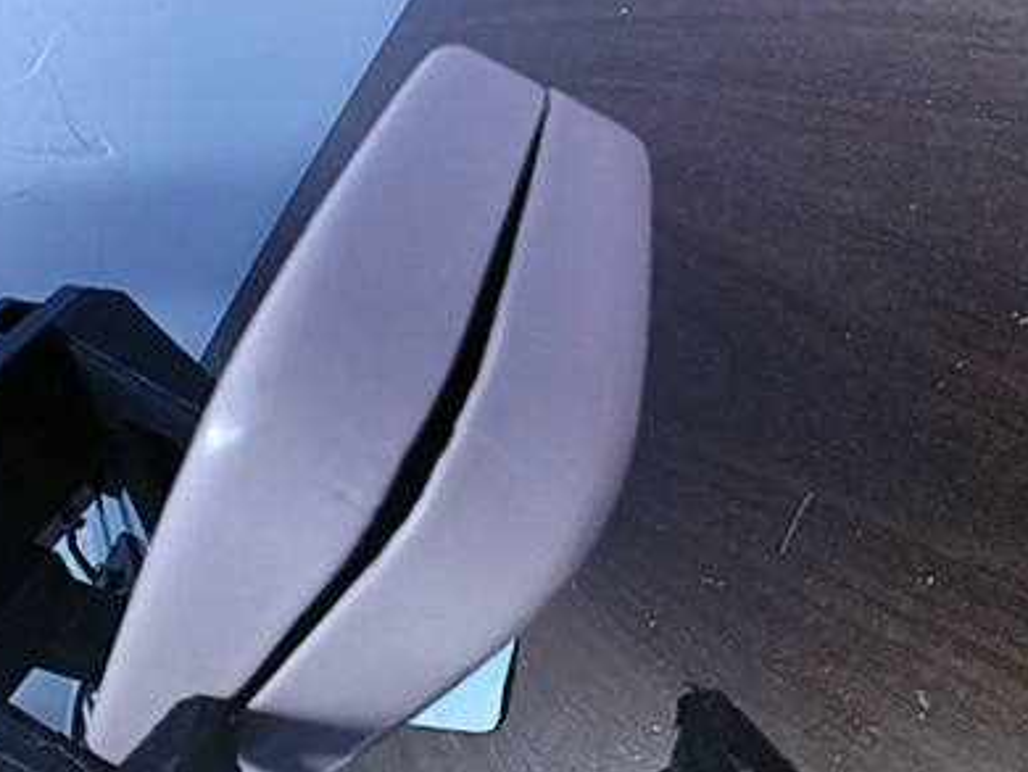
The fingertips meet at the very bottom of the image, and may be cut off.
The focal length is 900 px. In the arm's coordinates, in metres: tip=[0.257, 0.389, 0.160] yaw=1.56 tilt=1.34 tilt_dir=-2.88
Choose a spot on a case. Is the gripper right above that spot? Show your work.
Case: at (428, 401)
Spot straight below the gripper: (452, 742)
Gap right in the picture ≈ 0.036 m, ignoring height (the point only appears left of the landing spot because of the viewpoint)
Gap up in the picture ≈ 0.012 m
Picture right, in the arm's axes = (cos(yaw), sin(yaw)) = (cos(1.56), sin(1.56)) = (0.011, 1.000)
Picture up, in the arm's axes = (-sin(yaw), cos(yaw)) = (-1.000, 0.011)
Move = gap right · picture right + gap up · picture up = 0.036 · (0.011, 1.000) + 0.012 · (-1.000, 0.011) = (-0.012, 0.036) m
Goal = tip + move = (0.257, 0.389) + (-0.012, 0.036) = (0.245, 0.425) m
Length of the move = √((-0.012)² + 0.036²) = 0.038 m
Lined up (within 0.02 m)? 0.038 ≥ 0.02, so no
